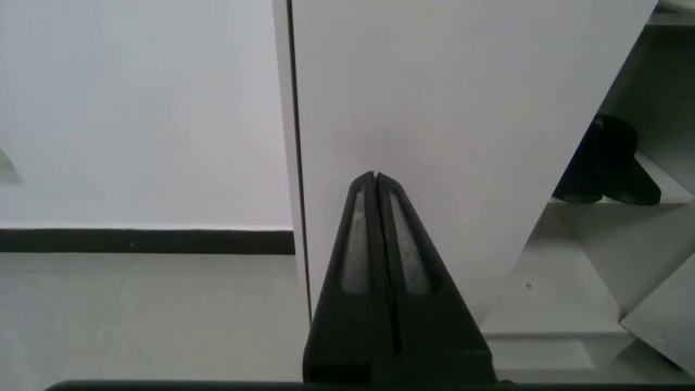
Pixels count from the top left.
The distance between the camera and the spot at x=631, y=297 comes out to 55 centimeters.
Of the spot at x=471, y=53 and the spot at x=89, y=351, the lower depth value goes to the spot at x=471, y=53.
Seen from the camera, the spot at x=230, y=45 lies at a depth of 51 centimeters.
